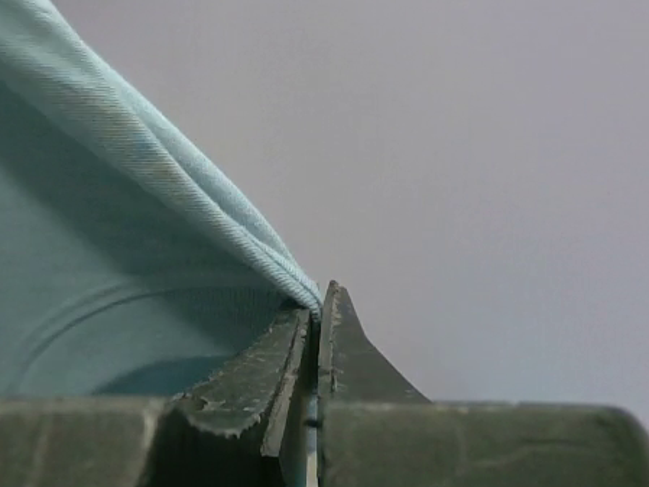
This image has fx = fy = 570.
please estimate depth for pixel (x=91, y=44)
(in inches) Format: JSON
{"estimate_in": 37.2}

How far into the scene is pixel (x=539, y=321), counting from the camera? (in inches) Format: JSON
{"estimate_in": 28.7}

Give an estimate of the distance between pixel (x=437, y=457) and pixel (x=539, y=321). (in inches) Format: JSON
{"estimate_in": 29.7}

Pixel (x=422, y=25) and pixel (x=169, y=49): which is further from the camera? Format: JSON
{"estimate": "pixel (x=169, y=49)"}

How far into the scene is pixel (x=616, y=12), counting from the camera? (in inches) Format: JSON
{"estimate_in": 21.6}

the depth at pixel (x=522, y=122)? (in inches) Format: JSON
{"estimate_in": 25.0}

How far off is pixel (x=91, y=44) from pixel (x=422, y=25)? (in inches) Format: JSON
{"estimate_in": 23.2}

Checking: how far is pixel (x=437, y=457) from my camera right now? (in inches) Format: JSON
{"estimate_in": 1.3}

